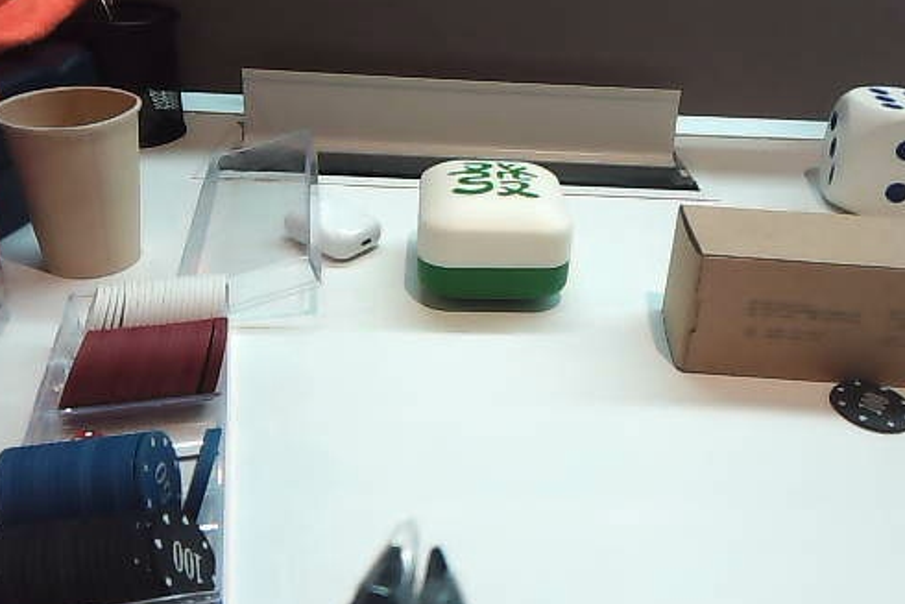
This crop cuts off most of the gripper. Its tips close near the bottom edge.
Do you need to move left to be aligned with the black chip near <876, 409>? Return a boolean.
false
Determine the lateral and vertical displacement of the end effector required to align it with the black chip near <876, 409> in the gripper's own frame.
Move the gripper 0.191 meters right and 0.185 meters down.
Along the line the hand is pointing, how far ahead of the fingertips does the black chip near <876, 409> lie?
Looks like 0.254 meters.
